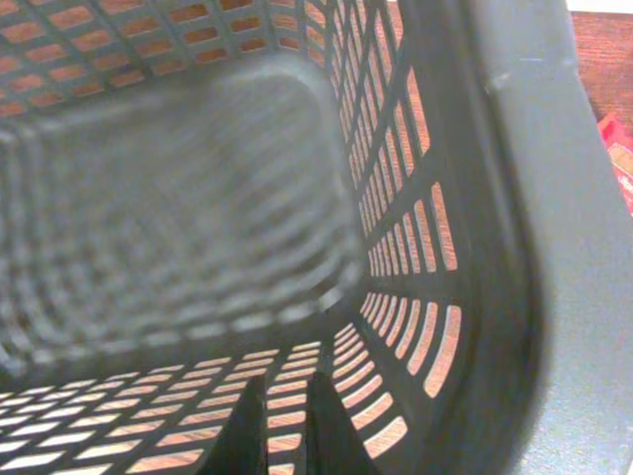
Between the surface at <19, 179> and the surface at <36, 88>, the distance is eight centimetres.
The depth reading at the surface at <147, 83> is thirty-six centimetres.
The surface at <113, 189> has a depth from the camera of thirty-five centimetres.
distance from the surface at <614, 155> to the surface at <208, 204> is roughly thirty centimetres
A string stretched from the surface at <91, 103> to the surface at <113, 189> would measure eight centimetres.
